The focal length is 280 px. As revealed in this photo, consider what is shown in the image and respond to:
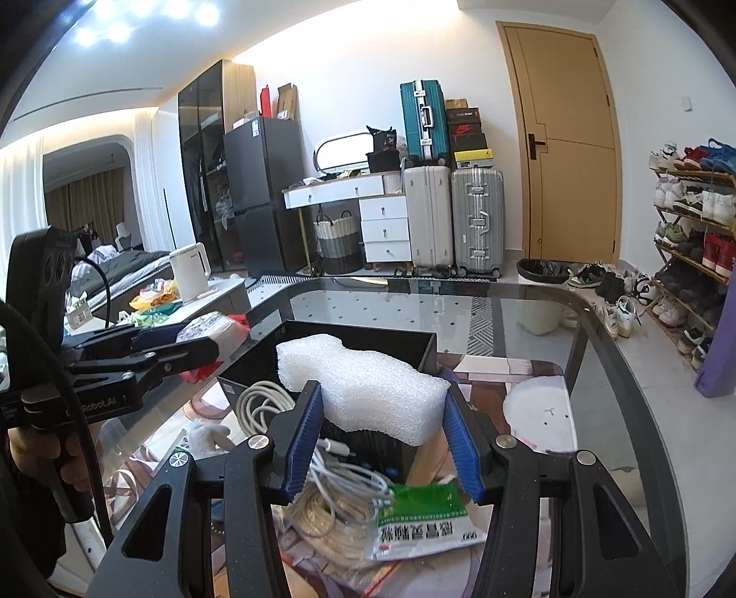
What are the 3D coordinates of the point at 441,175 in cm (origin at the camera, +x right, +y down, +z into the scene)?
(42.5, -100.3, 177.4)

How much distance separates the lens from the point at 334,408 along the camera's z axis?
0.11m

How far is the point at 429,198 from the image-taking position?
1.88 m

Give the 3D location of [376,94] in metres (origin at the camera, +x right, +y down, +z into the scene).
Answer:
(-0.038, -1.999, 1.935)

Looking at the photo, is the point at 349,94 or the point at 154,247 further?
the point at 154,247

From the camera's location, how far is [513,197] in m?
2.02

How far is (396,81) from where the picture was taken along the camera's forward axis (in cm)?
181.9

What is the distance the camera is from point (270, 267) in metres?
2.58

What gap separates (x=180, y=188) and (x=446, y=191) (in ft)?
10.12

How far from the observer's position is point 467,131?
1729 mm

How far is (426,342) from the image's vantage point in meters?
0.29

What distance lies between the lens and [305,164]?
246.0cm

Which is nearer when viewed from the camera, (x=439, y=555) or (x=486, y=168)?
(x=439, y=555)

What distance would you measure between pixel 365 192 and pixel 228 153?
5.076 feet

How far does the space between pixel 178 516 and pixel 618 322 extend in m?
1.56

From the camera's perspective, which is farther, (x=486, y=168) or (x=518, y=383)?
(x=486, y=168)

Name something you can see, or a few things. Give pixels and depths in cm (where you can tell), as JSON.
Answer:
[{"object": "coiled white cable", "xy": [341, 501]}, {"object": "glass table", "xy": [529, 295]}, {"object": "white foam block", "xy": [364, 382], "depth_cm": 11.3}]

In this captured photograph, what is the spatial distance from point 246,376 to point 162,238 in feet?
13.14
